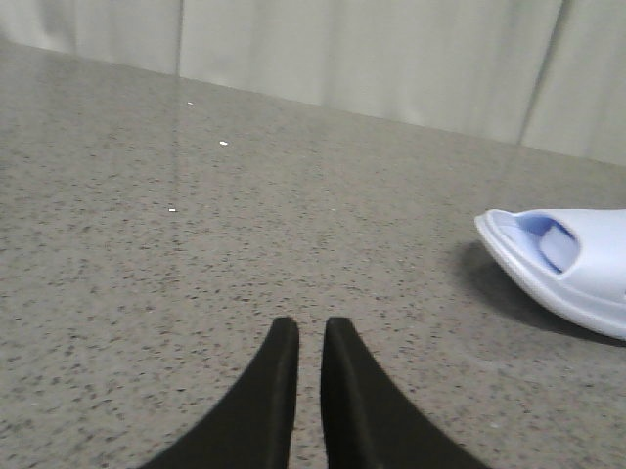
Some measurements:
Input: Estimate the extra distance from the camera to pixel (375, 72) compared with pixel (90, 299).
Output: Around 37.1 cm
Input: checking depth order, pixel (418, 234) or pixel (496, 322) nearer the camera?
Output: Pixel (496, 322)
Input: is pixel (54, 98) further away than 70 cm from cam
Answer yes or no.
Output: No
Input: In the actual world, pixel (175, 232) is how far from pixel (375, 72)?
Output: Around 39.3 cm
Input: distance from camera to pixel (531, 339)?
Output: Around 26.6 cm
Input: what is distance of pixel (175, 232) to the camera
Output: Around 28.9 cm
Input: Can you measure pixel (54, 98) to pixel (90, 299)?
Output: Around 29.6 cm
